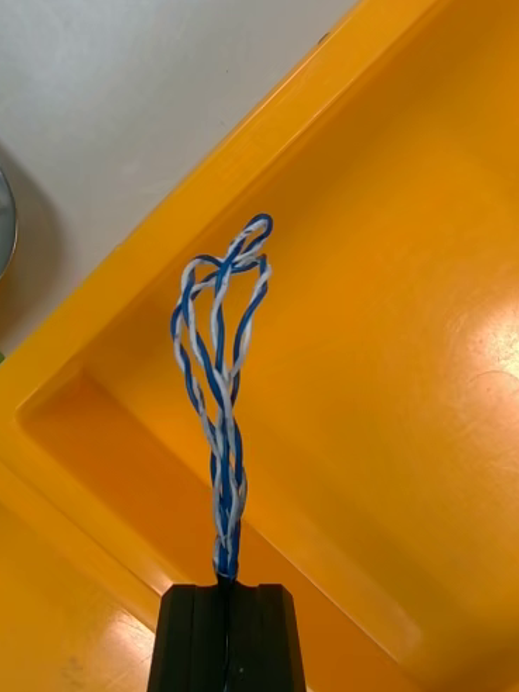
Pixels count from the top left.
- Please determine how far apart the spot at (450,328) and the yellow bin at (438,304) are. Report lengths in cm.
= 1.3
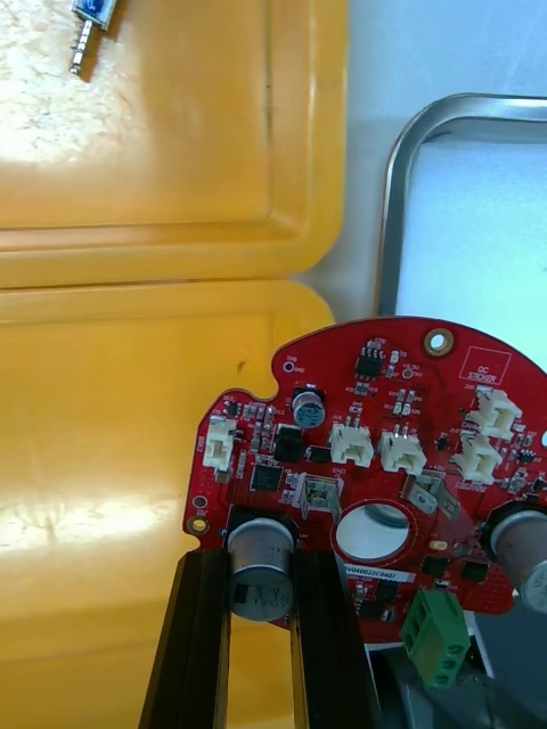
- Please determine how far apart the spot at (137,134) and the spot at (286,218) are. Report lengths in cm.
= 9.0
